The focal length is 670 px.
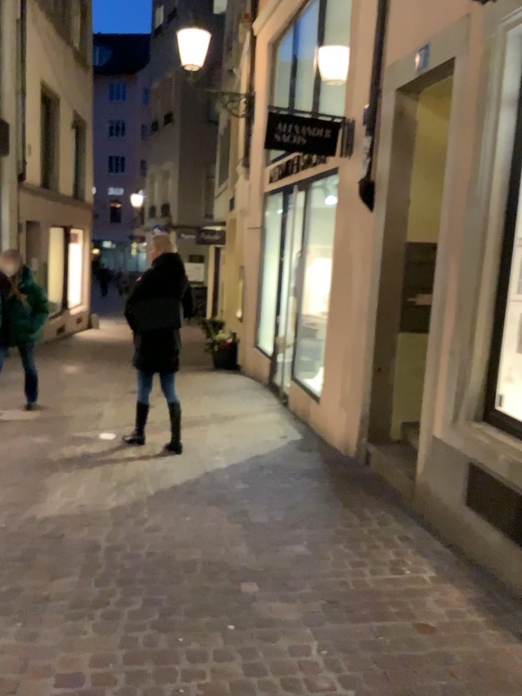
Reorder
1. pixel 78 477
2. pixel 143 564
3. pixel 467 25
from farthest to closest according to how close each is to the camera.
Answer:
pixel 78 477 → pixel 467 25 → pixel 143 564

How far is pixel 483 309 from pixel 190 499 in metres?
2.10

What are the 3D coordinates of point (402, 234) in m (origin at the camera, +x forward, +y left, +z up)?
(4.94, -1.04, 0.83)

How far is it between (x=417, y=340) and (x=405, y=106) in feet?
5.43

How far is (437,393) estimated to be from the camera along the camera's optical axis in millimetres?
3922

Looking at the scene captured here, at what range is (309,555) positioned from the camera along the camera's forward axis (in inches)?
134

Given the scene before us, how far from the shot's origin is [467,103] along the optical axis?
3.60 meters

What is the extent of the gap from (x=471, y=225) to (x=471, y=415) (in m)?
1.03

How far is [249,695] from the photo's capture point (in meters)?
2.20

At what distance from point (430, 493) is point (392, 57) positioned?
301cm

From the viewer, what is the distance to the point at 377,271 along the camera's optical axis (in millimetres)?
4959

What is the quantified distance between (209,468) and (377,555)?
1.80 m

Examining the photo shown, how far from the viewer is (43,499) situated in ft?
13.2

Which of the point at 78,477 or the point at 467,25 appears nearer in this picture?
the point at 467,25

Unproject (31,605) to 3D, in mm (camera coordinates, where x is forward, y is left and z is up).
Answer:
(2727, 950, -1067)

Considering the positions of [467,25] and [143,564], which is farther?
[467,25]

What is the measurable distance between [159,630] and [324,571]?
938mm

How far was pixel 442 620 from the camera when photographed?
2752 millimetres

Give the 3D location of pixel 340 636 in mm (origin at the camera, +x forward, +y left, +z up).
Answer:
(2597, -309, -1127)

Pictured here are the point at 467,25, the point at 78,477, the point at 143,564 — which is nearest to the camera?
the point at 143,564

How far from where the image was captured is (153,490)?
4352 millimetres

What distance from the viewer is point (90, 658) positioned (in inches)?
93.5
